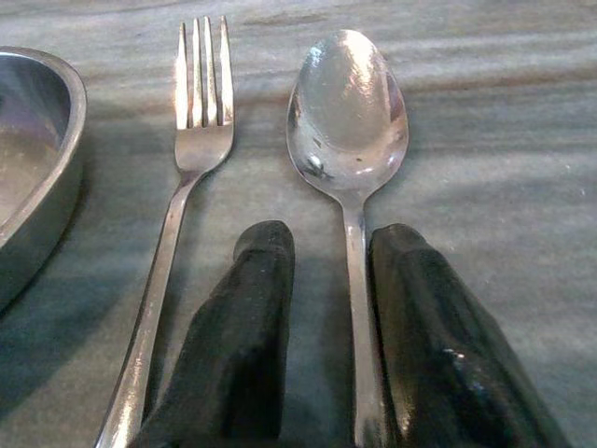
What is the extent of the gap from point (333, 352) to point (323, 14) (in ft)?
0.544

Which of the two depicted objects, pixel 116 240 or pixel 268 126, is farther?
pixel 268 126

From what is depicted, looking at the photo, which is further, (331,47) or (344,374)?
(331,47)

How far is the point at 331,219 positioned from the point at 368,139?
3.5 centimetres

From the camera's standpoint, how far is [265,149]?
129 mm

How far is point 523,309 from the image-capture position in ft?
0.286

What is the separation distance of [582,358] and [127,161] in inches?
5.54

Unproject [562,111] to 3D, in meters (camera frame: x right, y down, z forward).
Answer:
(0.088, -0.036, 0.126)

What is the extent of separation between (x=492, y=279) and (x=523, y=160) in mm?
45

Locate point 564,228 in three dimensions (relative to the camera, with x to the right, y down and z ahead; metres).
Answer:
(0.070, 0.002, 0.099)

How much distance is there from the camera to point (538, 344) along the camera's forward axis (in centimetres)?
8.2

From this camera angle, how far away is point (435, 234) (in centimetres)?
10.2

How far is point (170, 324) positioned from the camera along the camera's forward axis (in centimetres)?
9.4

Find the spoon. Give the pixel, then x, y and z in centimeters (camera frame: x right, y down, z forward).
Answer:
[346,113], at (1.6, -3.5, 12.7)

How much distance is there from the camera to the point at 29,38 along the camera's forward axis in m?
0.211

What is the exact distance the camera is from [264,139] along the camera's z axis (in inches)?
5.21

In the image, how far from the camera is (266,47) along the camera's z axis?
173 mm

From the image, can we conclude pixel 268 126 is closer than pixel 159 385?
No
